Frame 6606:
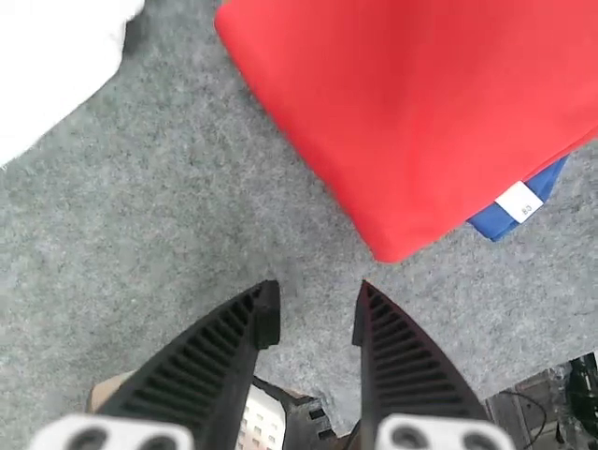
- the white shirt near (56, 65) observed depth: 0.209 m
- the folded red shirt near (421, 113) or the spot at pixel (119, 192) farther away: the spot at pixel (119, 192)
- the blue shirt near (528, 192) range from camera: 0.200 m
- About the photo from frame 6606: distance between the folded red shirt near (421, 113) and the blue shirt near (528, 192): 0.064 m
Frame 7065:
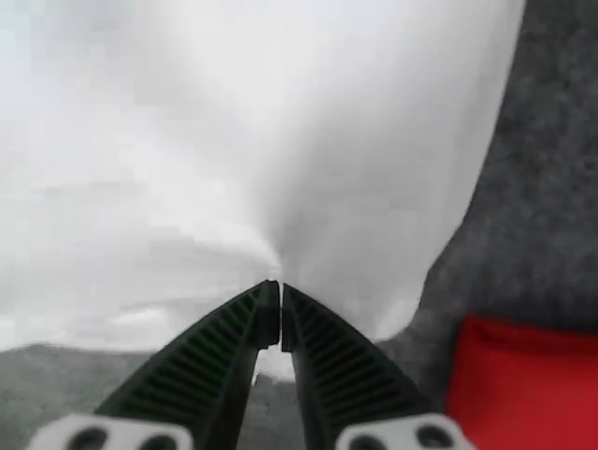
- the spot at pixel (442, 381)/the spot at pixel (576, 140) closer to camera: the spot at pixel (576, 140)
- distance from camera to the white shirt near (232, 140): 0.122 m
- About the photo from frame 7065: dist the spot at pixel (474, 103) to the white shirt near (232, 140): 0.066 m
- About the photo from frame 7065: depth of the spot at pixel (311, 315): 0.118 m
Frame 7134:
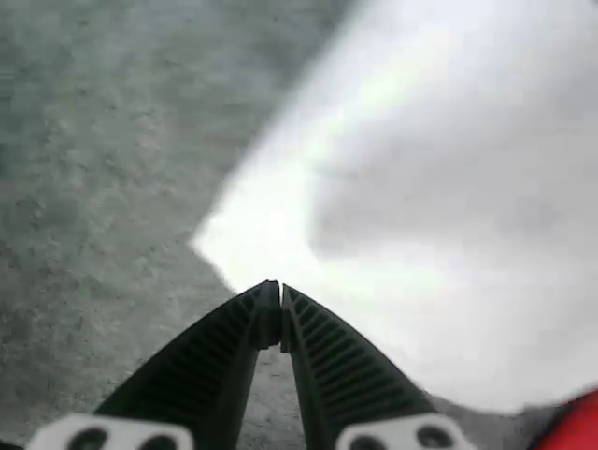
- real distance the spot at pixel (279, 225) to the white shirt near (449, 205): 0.067 m
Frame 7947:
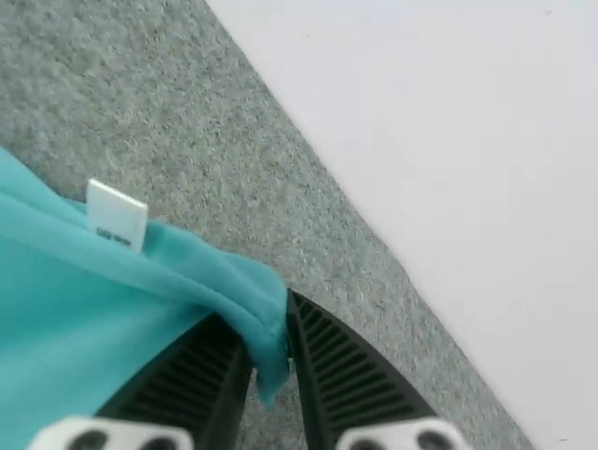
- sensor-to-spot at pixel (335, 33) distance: 0.214 m
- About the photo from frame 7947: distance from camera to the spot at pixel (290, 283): 0.217 m
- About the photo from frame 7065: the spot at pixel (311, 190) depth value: 0.126 m
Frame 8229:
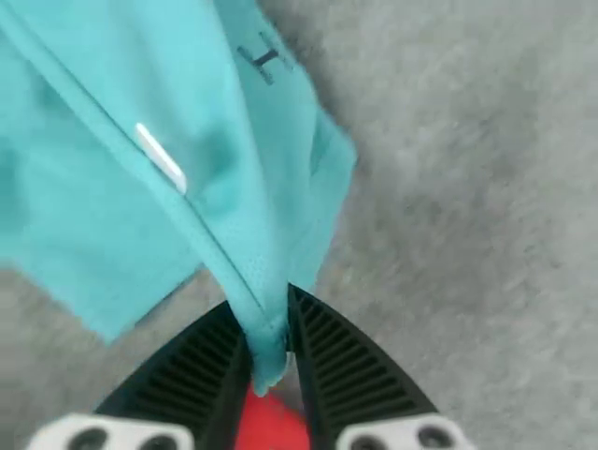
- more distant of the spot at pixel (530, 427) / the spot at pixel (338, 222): the spot at pixel (530, 427)
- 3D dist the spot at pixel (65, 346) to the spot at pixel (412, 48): 0.232 m
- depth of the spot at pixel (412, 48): 0.213 m
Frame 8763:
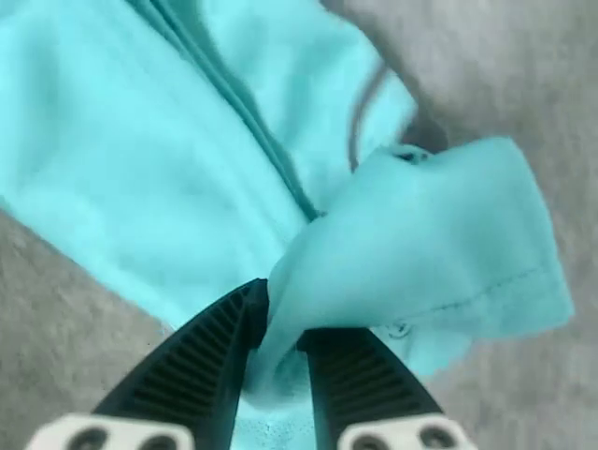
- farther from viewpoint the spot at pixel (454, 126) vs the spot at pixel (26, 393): the spot at pixel (26, 393)
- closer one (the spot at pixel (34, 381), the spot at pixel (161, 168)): the spot at pixel (161, 168)
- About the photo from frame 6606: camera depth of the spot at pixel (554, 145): 0.195 m
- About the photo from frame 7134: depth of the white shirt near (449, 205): 0.162 m
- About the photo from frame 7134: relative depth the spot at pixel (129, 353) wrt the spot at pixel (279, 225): 0.043 m
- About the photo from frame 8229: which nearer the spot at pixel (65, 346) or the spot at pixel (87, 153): the spot at pixel (87, 153)
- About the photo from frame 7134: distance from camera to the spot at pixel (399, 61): 0.136 m
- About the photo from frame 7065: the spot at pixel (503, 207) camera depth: 0.126 m
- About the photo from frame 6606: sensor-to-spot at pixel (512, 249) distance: 0.250 m
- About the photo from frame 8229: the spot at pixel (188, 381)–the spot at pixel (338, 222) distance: 0.149 m
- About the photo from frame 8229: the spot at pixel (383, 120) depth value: 0.219 m
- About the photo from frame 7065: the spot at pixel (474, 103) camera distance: 0.110 m
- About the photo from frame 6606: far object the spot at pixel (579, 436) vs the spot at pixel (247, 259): the spot at pixel (579, 436)
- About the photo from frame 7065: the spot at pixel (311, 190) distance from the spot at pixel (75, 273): 0.098 m
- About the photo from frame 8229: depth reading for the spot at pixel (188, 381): 0.090 m
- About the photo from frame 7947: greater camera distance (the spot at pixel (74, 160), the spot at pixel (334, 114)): the spot at pixel (334, 114)
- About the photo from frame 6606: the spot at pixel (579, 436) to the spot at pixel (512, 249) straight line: 1.164 m
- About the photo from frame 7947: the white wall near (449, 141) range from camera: 0.225 m
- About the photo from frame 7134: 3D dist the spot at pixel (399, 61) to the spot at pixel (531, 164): 0.061 m
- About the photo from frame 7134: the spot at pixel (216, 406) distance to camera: 0.084 m
